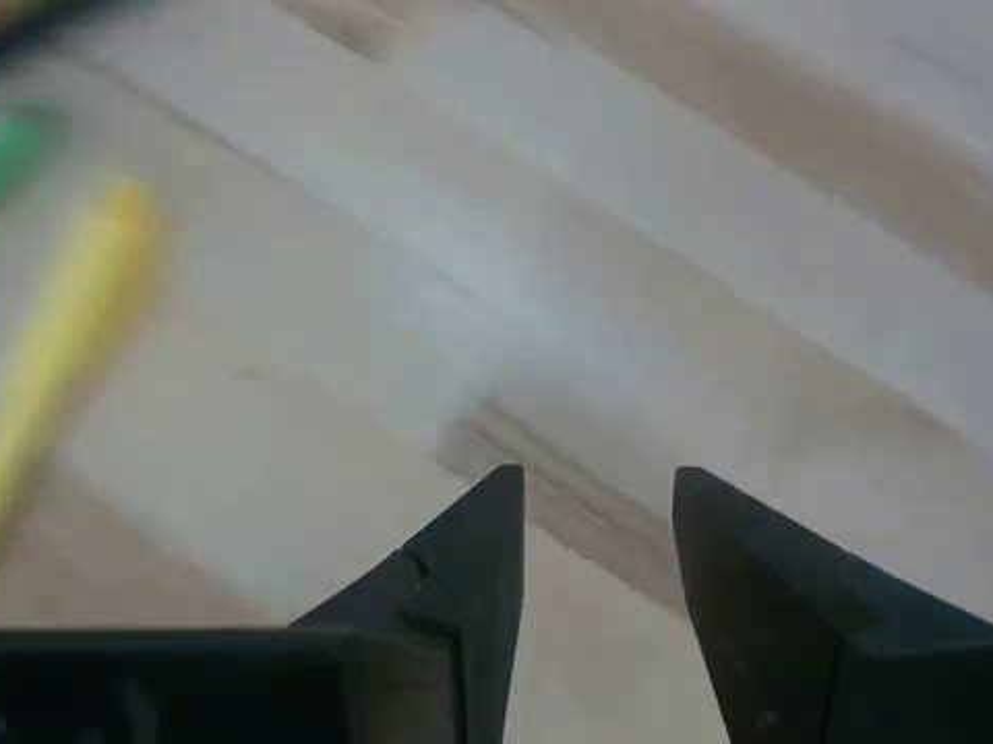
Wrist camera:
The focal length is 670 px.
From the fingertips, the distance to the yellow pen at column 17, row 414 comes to 0.15 meters.
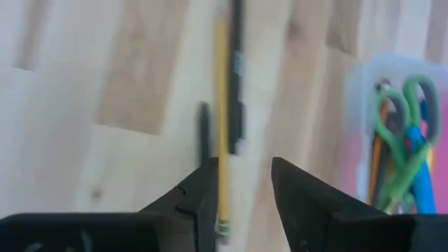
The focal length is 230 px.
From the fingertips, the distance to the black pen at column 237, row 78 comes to 0.10 meters.
